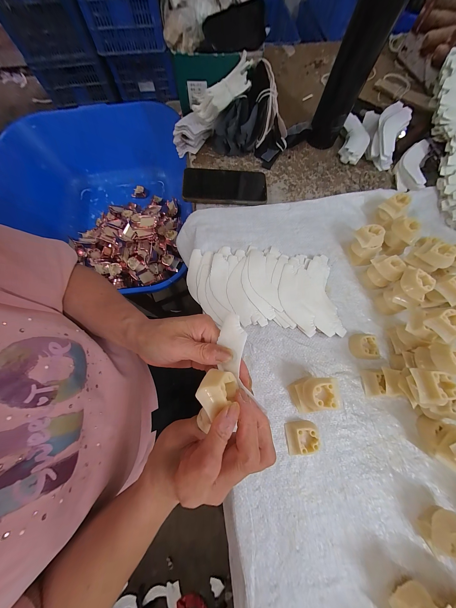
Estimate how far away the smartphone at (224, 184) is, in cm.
37.8
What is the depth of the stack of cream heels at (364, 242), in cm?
33.5
